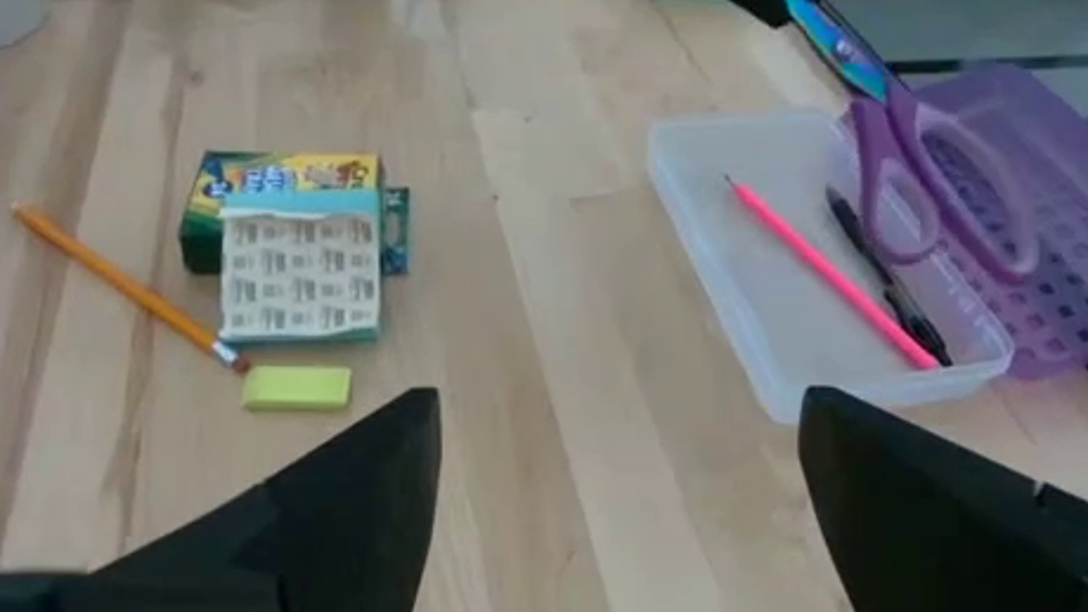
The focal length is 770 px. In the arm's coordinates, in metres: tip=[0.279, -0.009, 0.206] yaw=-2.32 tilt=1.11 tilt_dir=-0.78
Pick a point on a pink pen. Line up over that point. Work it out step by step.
Pink pen: pixel (824, 270)
Going straight down, the gripper lands: below the image
Error right in the image ≈ 0.164 m
Error up in the image ≈ 0.247 m
Image right, in the arm's axes = (cos(yaw), sin(yaw)) = (cos(-2.32), sin(-2.32)) = (-0.681, -0.732)
Image up, in the arm's axes = (-sin(yaw), cos(yaw)) = (0.732, -0.681)
Move = error right · image right + error up · image up = 0.164 · (-0.681, -0.732) + 0.247 · (0.732, -0.681) = (0.069, -0.288) m
Target = tip + move = (0.279, -0.009) + (0.069, -0.288) = (0.348, -0.297) m
Distance to move = √(0.069² + (-0.288)²) = 0.296 m
Lined up already (within 0.02 m)? 0.296 ≥ 0.02, so no
